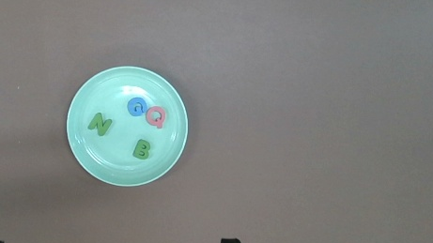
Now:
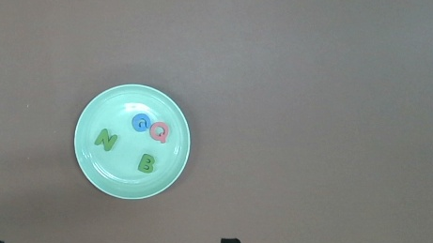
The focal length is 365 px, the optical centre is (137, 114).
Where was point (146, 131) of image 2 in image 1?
[142, 116]
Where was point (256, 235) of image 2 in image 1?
[255, 225]
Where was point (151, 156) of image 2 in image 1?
[147, 141]
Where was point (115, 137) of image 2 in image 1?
[110, 121]
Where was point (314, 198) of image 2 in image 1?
[315, 188]
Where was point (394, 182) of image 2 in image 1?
[399, 173]
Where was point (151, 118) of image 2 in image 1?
[148, 102]
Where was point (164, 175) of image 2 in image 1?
[160, 162]
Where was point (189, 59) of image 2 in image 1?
[188, 41]
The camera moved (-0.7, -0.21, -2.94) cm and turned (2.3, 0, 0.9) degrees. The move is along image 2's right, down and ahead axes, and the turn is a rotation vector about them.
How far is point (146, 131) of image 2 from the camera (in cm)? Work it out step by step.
Same point in image 1: (142, 116)
Lens distortion: small
With the camera's turn undone = (142, 116) rotated by (-2.3, 0, -0.9) degrees = (142, 131)
Parallax in x = 142 − 146 = -4 px, too small to triangulate
Depth by eye ≈ 64.1 cm
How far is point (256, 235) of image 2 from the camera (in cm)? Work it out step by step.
Same point in image 1: (255, 225)
Lens distortion: small
With the camera's turn undone = (255, 225) rotated by (-2.3, 0, -0.9) degrees = (258, 239)
Parallax in y = 239 − 235 = 4 px, too small to triangulate
Depth by eye ≈ 64.8 cm
